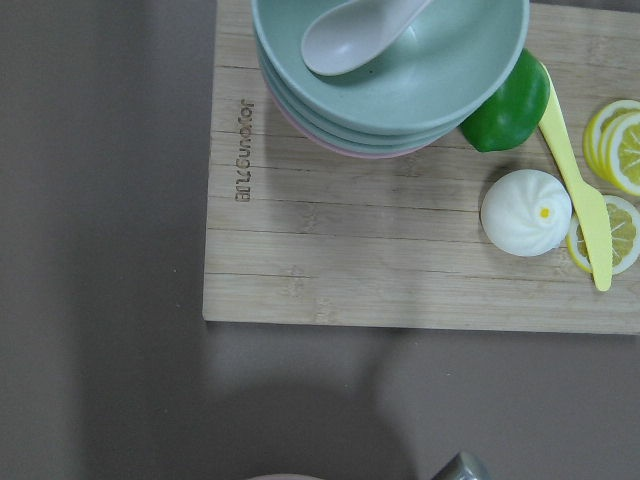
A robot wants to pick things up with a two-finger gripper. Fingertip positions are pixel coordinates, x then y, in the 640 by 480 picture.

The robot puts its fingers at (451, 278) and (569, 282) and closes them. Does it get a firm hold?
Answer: No

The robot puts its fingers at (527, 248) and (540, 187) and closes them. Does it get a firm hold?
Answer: No

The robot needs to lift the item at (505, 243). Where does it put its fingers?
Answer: [[514, 157], [521, 270]]

